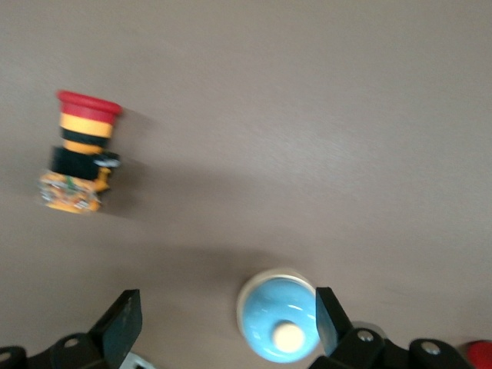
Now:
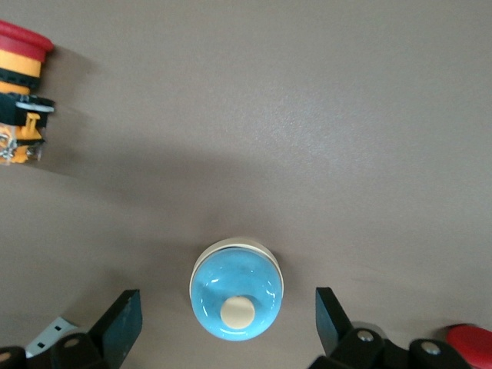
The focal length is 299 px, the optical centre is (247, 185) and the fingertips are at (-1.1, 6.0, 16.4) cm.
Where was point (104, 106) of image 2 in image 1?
[162, 157]
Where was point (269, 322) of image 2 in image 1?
[315, 343]
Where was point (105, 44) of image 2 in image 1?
[162, 104]
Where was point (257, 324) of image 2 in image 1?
[305, 345]
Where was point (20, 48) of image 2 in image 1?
[97, 115]
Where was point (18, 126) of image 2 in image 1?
[93, 180]
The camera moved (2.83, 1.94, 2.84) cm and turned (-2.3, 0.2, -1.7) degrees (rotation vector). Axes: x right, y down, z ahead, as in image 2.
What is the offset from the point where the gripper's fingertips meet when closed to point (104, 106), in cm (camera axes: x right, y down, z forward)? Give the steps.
Match in image 1: (162, 157)
Lens distortion: small
With the camera's turn undone = (162, 157) rotated by (2.3, -0.2, 1.7) degrees = (162, 142)
Parallax in x = 162 − 104 = 58 px
Pixels from centre = 162 − 247 = -85 px
Depth = (focal length × move right − pixels from centre × move ahead) ÷ parallax = (299 × 2.83 − (-85) × 2.84) ÷ 58 = (846.17 − (-241.4)) ÷ 58 = 1087.57 ÷ 58 = 18.8 cm
Right of the camera = (x − centre x) × depth ÷ focal length = (104 − 247) × 18.8 ÷ 299 = -9.0 cm
Down from the camera = (y − centre y) × depth ÷ focal length = (106 − 185) × 18.8 ÷ 299 = -5.0 cm
Offset = (right, down, depth) − fingertips = (-9.0, -5.0, 18.8) − (-1.1, 6.0, 16.4) = (-7.9, -11.0, 2.4) cm
Between the fingers? no
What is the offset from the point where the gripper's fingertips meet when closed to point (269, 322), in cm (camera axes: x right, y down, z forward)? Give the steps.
Match in image 1: (315, 343)
Lens distortion: small
With the camera's turn undone = (315, 343) rotated by (2.3, -0.2, 1.7) degrees = (308, 330)
Parallax in x = 308 − 269 = 39 px
Pixels from centre = 308 − 247 = 61 px
Depth = (focal length × move right − pixels from centre × move ahead) ÷ parallax = (299 × 2.83 − 61 × 2.84) ÷ 39 = (846.17 − 173.24) ÷ 39 = 672.93 ÷ 39 = 17.3 cm
Right of the camera = (x − centre x) × depth ÷ focal length = (269 − 247) × 17.3 ÷ 299 = 1.3 cm
Down from the camera = (y − centre y) × depth ÷ focal length = (322 − 185) × 17.3 ÷ 299 = 7.9 cm
Offset = (right, down, depth) − fingertips = (1.3, 7.9, 17.3) − (-1.1, 6.0, 16.4) = (2.4, 1.9, 0.9) cm
Between the fingers? no
